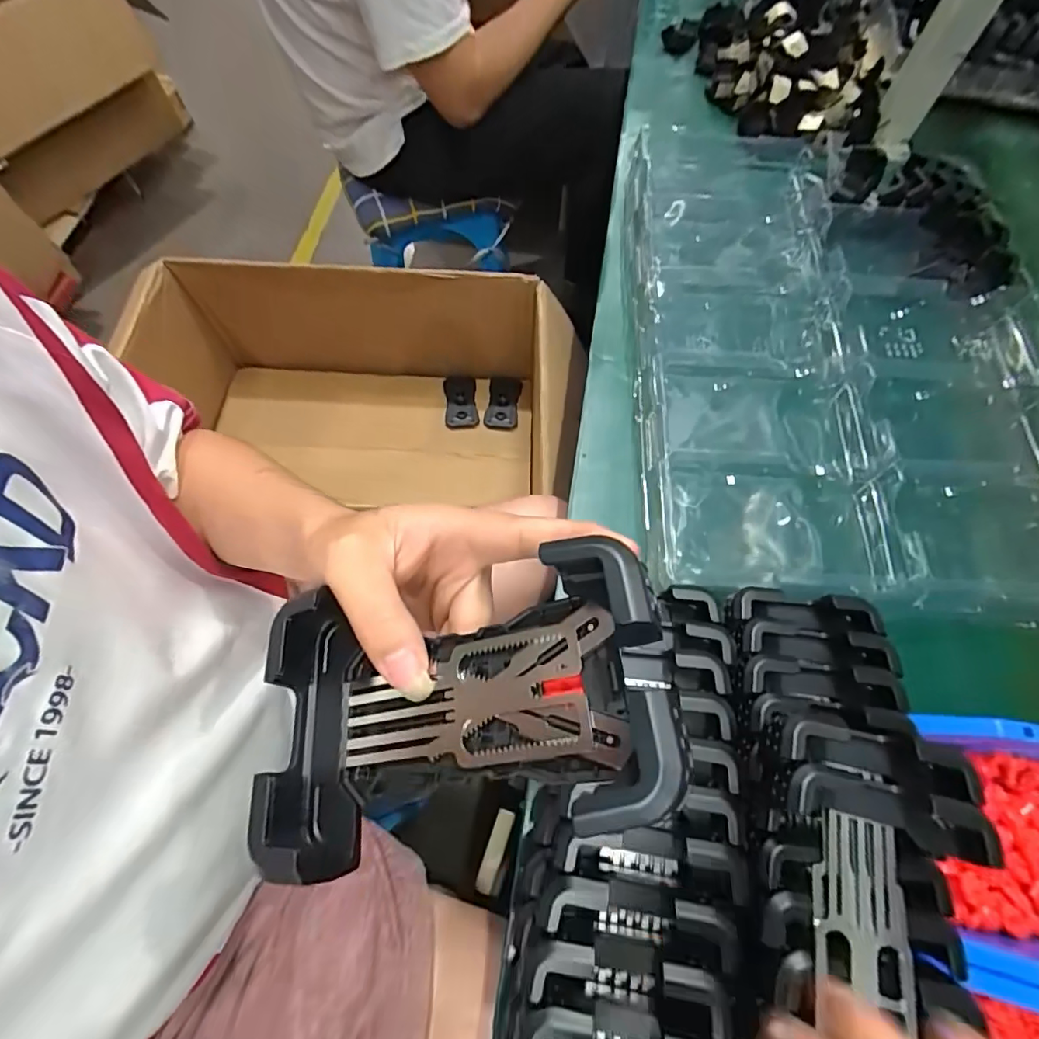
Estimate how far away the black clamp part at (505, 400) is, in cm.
95.5
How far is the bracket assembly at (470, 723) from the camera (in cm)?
17.7
